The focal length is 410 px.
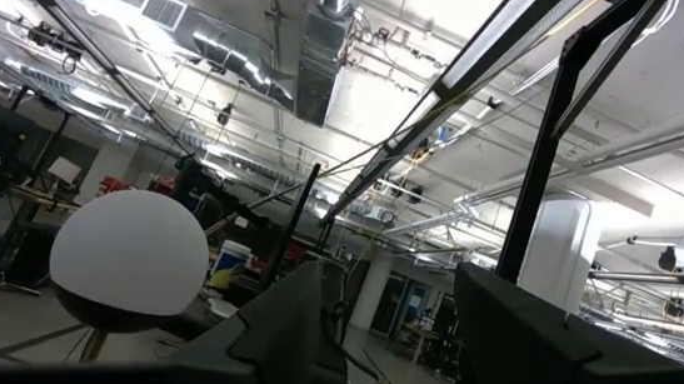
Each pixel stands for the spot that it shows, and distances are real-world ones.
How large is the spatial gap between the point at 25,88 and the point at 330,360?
619.3cm

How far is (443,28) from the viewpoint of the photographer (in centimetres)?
269.5

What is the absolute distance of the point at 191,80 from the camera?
5.001 metres

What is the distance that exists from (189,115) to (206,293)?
442.9 cm

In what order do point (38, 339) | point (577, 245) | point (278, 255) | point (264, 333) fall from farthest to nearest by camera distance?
point (577, 245) → point (38, 339) → point (278, 255) → point (264, 333)

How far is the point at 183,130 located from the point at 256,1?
2.716 metres

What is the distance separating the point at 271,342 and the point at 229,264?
5.152ft

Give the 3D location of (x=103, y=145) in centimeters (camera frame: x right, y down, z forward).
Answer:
(-301.9, -58.1, 519.7)

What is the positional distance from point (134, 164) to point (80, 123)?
2.734 feet

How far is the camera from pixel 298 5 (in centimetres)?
306.5

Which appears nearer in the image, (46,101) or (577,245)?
(577,245)

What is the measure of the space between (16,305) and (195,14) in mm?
2795

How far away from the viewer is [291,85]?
3829 mm

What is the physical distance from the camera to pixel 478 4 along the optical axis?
2394 mm

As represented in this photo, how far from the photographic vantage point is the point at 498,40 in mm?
1537

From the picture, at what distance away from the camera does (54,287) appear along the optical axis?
502mm

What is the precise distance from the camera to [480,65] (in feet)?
5.704

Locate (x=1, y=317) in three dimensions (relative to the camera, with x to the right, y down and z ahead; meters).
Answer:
(-2.520, 0.929, 2.998)

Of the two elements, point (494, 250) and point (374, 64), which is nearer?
point (374, 64)

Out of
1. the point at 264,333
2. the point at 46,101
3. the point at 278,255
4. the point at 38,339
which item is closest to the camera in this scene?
the point at 264,333

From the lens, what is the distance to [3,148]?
140.15 inches

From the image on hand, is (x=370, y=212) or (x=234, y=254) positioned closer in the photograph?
(x=234, y=254)

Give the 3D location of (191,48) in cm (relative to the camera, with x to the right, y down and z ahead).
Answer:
(-128.7, -123.2, 355.3)
